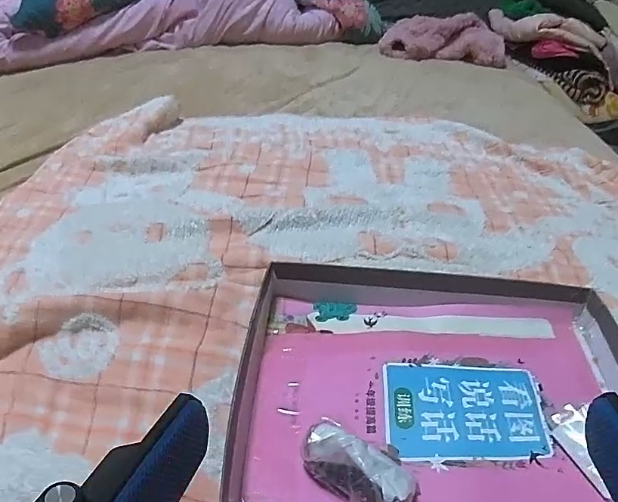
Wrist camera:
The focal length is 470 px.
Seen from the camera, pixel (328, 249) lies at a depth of 48 cm.
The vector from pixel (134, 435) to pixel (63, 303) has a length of 14 cm.
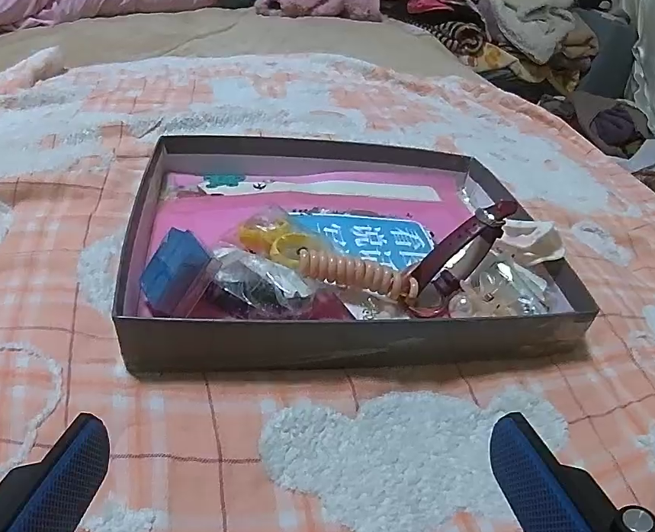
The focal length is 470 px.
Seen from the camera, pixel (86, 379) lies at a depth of 22 cm.
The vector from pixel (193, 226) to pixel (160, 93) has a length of 35 cm.
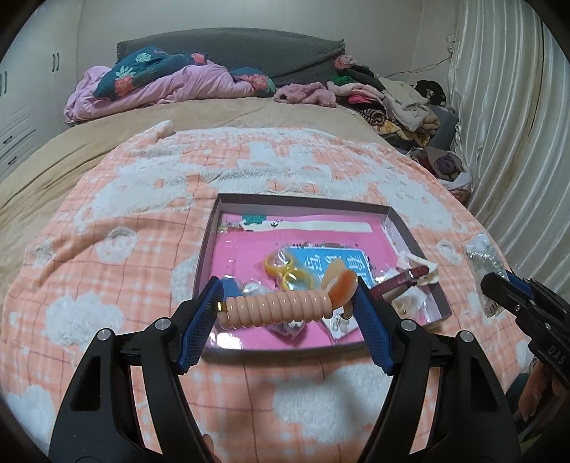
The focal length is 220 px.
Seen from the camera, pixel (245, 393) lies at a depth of 16 cm.
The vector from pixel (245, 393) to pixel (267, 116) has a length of 98 cm.
